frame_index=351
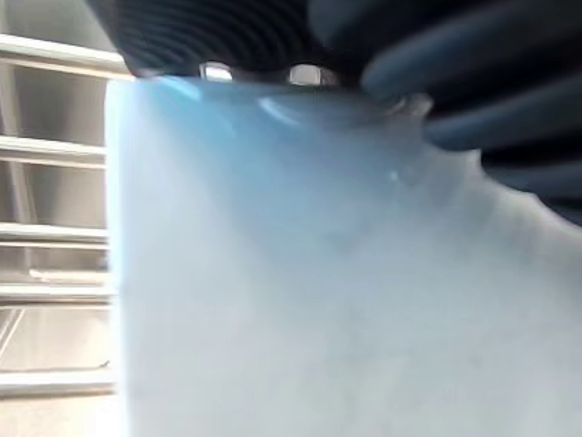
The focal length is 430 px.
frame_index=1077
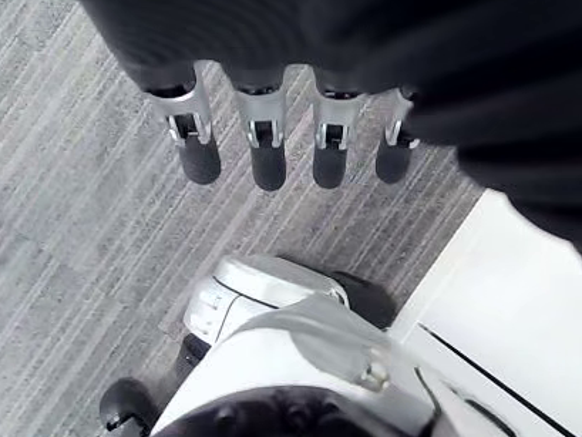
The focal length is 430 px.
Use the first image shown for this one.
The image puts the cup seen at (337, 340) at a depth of 7.4 centimeters.
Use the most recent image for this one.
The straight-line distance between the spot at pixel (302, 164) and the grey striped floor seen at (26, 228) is 39.5 centimeters.
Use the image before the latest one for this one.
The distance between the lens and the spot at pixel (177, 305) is 7.5 centimeters.
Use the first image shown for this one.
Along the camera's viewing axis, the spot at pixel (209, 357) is 7.4 centimeters out.
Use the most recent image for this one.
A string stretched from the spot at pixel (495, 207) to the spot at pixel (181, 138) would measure 46.8 centimeters.
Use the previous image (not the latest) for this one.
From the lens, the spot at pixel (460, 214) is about 7.6 centimeters away.
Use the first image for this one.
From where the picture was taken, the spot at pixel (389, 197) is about 7.6 centimeters away.
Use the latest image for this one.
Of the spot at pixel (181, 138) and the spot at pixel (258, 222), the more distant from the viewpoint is the spot at pixel (258, 222).
